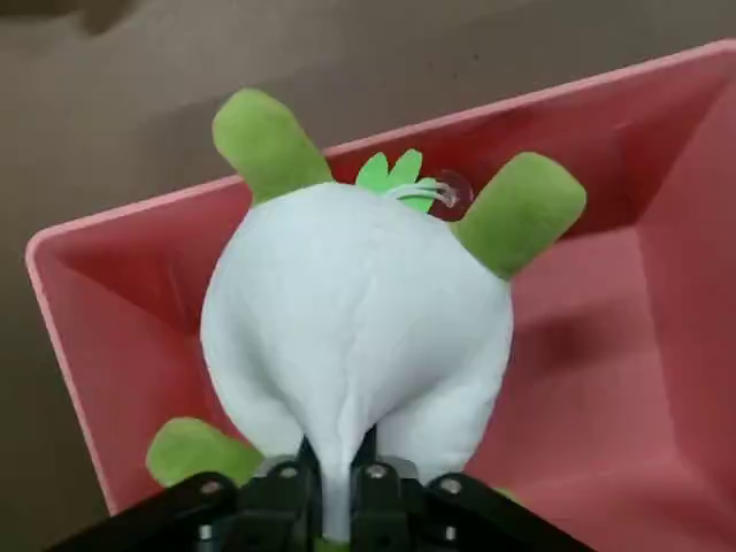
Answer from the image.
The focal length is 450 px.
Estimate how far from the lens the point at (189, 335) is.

Depth: 30.0 cm.

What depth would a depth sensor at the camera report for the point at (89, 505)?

Around 32.9 cm.

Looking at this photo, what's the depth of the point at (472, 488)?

The depth is 10.1 cm.

